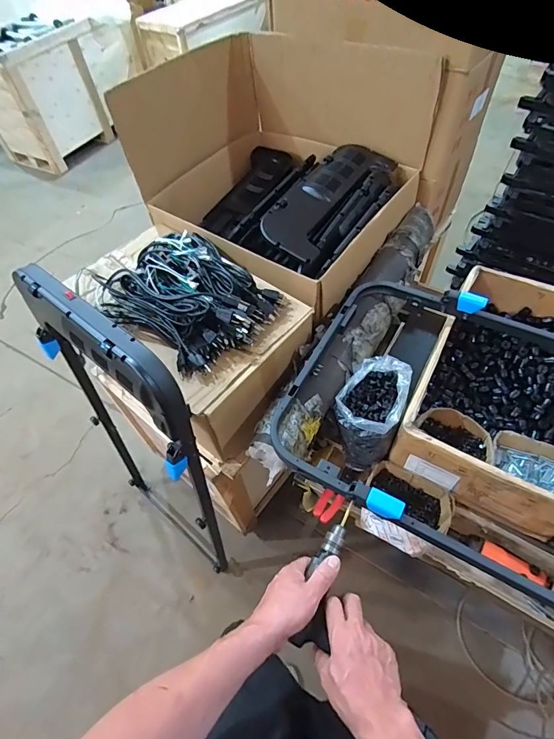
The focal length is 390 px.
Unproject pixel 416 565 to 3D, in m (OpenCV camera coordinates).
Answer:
(0.489, 0.686, 1.353)

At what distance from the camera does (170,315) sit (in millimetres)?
804

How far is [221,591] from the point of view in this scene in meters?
1.400

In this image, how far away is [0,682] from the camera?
124.0 centimetres

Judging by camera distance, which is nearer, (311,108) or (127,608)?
(311,108)

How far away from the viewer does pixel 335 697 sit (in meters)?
0.469

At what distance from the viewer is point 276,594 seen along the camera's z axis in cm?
53.7

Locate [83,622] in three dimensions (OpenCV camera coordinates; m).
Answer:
(-0.685, 0.895, 1.369)

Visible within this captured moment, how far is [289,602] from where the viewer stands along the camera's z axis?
523 millimetres

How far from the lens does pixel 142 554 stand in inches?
58.76

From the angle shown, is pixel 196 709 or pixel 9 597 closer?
pixel 196 709

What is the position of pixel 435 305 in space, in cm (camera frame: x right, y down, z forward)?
(35.6, -14.3, 86.5)

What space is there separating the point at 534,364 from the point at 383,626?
1005 mm

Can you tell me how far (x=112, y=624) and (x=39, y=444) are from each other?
0.847m

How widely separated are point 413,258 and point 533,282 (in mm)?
290

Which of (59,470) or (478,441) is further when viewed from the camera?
(59,470)

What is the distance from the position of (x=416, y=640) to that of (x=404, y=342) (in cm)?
99.4

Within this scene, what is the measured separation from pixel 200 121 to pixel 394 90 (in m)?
0.531

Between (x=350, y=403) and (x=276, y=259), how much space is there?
0.392 m

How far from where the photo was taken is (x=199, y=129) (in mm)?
1103

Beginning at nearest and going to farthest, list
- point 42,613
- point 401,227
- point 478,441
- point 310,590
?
point 310,590, point 478,441, point 401,227, point 42,613

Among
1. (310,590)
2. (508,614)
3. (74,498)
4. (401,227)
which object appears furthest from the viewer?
(74,498)

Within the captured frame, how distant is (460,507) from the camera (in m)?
0.868
